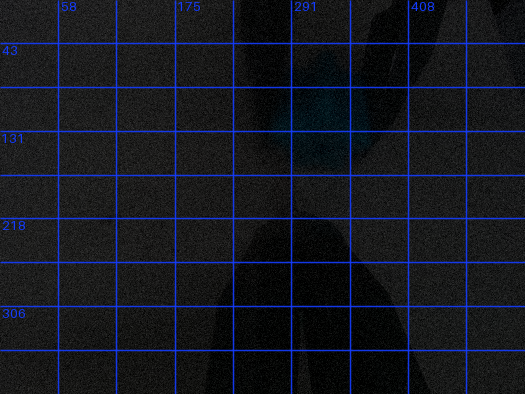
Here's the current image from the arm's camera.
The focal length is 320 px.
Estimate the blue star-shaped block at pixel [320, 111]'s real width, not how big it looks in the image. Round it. Somewhere near 0.03m.
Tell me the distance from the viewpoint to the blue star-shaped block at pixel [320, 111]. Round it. 0.10m from the camera.
